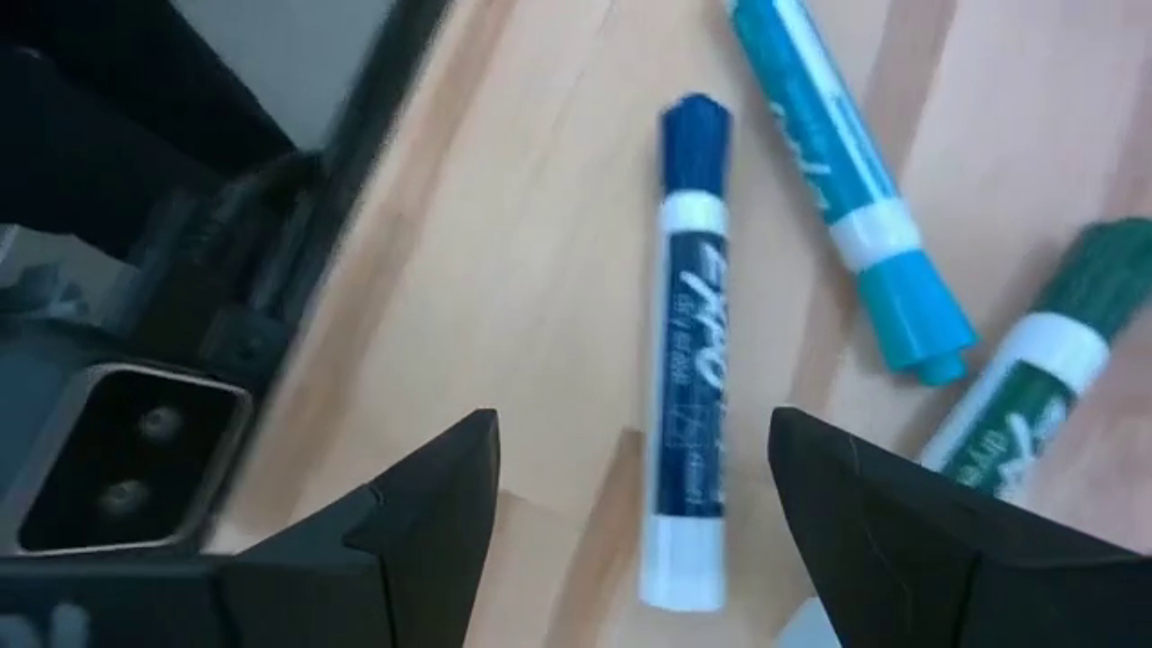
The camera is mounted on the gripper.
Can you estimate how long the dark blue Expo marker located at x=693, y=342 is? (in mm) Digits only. 118
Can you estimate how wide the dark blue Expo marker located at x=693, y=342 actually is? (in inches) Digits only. 0.6
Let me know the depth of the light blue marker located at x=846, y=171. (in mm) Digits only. 132
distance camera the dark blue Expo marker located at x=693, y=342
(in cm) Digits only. 13.0
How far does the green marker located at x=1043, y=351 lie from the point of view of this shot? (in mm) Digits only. 117
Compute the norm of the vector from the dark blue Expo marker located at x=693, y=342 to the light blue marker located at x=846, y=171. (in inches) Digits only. 2.1
